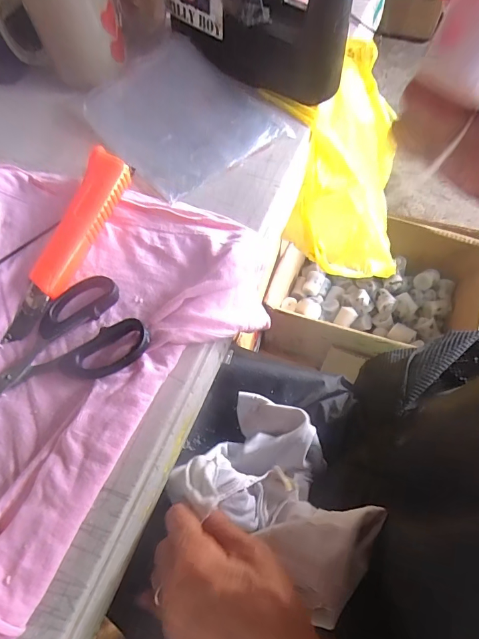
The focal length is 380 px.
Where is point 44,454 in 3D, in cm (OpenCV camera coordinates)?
(-12.1, 8.4, 21.8)

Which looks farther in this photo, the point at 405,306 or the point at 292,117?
the point at 405,306

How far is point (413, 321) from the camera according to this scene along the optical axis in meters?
0.794

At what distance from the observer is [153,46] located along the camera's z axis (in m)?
0.434

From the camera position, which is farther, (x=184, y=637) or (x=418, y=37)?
(x=418, y=37)

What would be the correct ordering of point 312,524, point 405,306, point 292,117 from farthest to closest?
point 405,306, point 292,117, point 312,524

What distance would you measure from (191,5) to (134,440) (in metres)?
0.401

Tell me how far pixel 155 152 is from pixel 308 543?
0.348m

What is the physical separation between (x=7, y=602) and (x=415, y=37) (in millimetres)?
2103

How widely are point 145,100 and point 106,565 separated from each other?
404 millimetres

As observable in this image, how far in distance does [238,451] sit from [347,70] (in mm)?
373

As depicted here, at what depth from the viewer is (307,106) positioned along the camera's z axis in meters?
0.381

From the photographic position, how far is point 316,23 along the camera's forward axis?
0.346 m

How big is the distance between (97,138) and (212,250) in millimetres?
178

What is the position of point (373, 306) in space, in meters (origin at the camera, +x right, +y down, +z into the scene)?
(0.269, -0.017, 0.788)

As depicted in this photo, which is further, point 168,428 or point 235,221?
point 235,221

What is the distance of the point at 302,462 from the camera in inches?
13.76

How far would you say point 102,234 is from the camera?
0.313m

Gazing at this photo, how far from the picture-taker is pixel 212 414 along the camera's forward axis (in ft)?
1.281

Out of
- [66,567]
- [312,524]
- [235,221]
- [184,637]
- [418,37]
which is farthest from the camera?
[418,37]

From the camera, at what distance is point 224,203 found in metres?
0.329

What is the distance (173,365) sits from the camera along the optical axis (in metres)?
0.250

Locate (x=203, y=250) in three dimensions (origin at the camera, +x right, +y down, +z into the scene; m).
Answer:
(-0.028, -0.048, 0.297)
